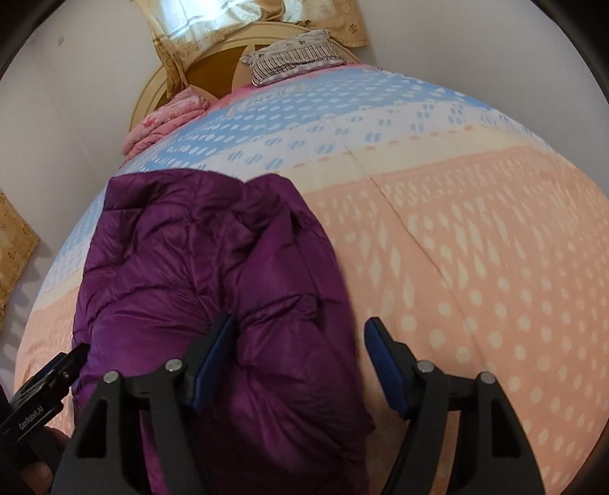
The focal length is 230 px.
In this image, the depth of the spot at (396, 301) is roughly 127 mm.
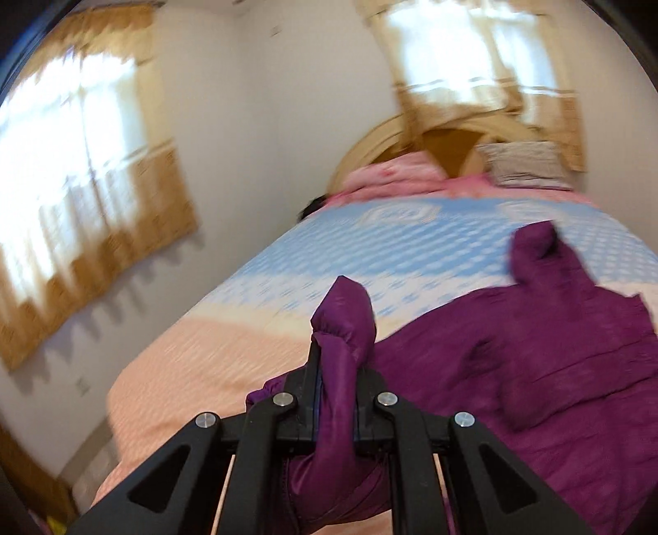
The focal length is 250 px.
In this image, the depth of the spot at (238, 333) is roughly 505 mm.
